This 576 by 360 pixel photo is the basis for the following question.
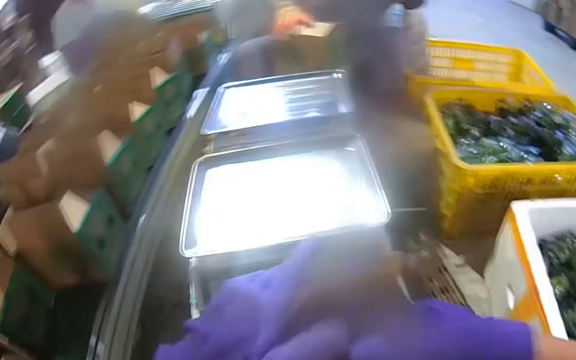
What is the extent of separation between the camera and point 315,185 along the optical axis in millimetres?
602

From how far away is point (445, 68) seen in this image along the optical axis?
4.569 feet

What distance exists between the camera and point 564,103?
905 millimetres

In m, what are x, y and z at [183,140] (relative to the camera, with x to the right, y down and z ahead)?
(-0.287, -0.107, 0.925)

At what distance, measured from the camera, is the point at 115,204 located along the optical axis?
24.38 inches

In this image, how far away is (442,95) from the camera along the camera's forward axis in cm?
91.9

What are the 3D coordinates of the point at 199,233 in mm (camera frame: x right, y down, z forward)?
(-147, 82, 557)

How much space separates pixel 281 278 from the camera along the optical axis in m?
0.255

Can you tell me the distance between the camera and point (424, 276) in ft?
2.104

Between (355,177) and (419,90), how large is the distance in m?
0.606

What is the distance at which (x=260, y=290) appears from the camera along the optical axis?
245 millimetres

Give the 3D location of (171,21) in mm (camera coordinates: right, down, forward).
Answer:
(-418, -518, 1051)

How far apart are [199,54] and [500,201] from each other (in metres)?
1.000

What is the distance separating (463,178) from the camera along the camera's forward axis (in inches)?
30.11
